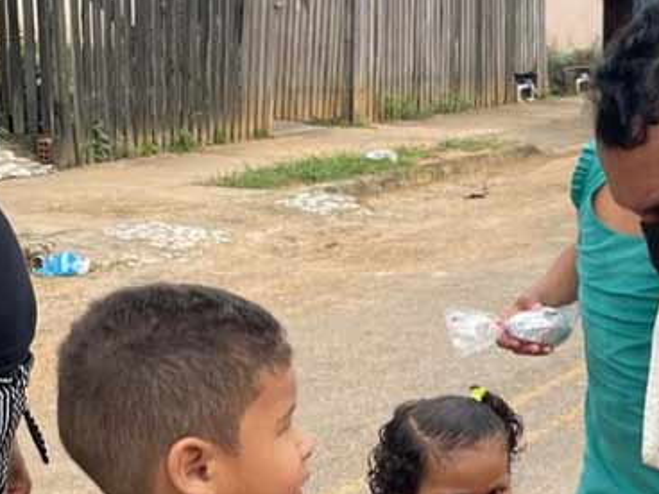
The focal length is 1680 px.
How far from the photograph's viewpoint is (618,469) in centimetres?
324

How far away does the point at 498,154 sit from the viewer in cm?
1509

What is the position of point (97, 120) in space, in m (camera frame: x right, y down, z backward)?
(-1.83, -1.00, -13.58)

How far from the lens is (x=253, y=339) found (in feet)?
6.82

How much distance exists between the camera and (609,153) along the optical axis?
6.80 feet

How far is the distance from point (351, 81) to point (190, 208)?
5.70 m

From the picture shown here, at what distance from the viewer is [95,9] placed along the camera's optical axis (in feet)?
44.0

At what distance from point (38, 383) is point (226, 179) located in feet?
18.7

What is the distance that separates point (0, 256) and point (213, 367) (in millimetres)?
622

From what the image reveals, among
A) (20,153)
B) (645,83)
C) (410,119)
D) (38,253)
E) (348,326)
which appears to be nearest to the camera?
(645,83)

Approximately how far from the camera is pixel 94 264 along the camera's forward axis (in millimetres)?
9550

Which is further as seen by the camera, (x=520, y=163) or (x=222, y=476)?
(x=520, y=163)

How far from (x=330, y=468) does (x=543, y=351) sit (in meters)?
2.17

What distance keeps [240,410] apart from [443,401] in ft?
2.79

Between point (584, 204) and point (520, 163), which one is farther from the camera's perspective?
point (520, 163)

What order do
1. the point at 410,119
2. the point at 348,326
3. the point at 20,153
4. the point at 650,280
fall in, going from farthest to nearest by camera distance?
the point at 410,119 → the point at 20,153 → the point at 348,326 → the point at 650,280

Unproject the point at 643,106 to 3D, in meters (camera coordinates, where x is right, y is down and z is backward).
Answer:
(0.38, -0.17, -2.00)

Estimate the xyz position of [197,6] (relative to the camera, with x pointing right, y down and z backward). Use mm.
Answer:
(-1094, -2017, -14356)

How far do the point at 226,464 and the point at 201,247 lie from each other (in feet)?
26.9

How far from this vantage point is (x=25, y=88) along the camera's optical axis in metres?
13.4

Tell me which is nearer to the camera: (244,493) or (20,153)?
(244,493)

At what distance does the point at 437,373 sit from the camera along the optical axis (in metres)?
7.07

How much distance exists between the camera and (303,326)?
8083 millimetres
